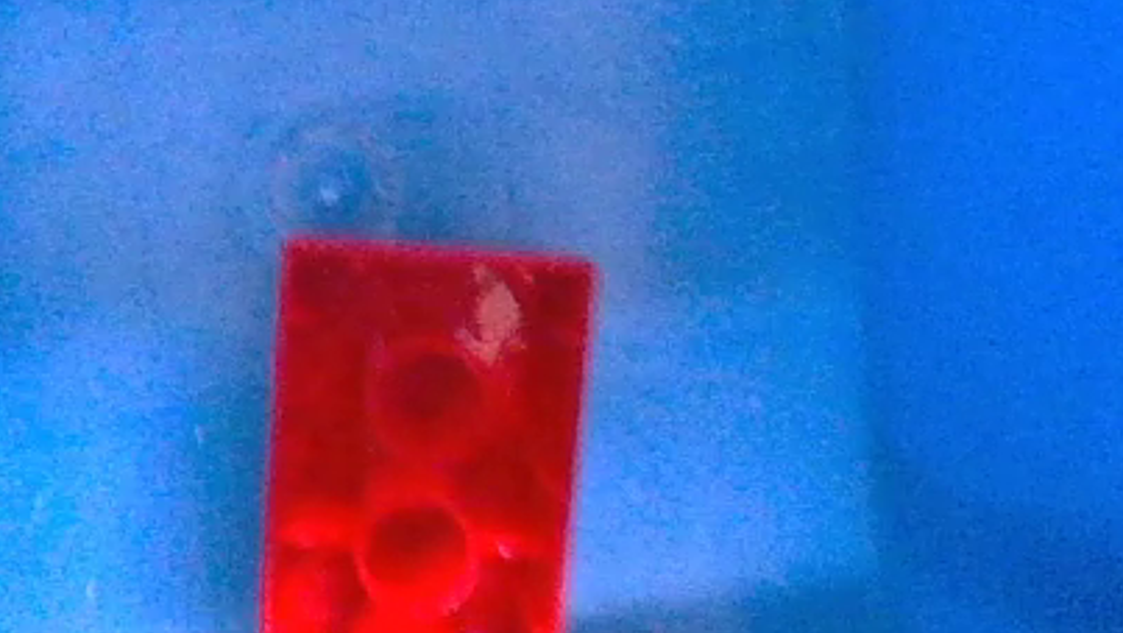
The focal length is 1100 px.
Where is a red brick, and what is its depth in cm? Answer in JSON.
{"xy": [422, 539], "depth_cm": 11.9}
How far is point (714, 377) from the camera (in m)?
0.136
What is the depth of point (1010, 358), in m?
0.107
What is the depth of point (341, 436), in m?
0.117
